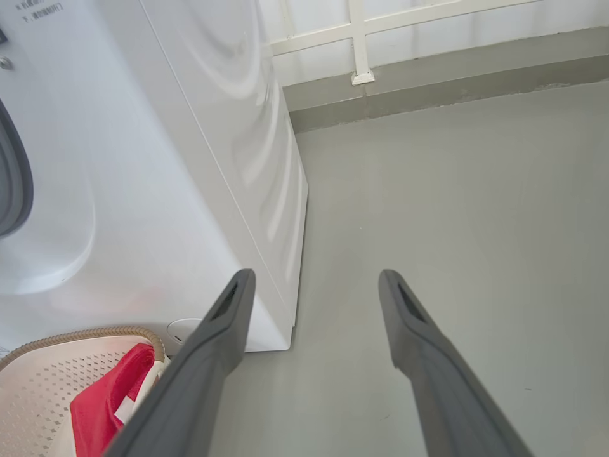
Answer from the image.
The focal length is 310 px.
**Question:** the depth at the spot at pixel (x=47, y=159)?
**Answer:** 0.280 m

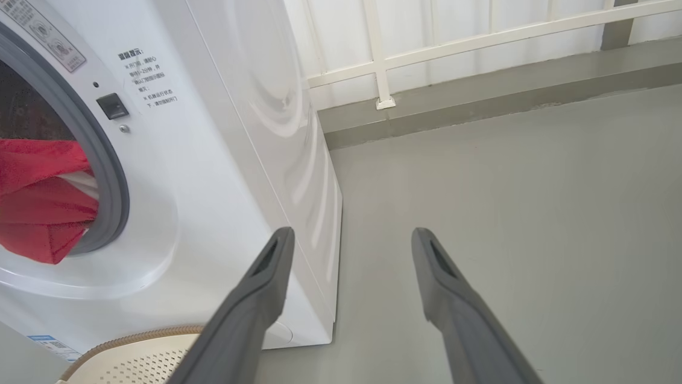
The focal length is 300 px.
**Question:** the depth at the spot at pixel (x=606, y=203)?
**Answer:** 0.631 m

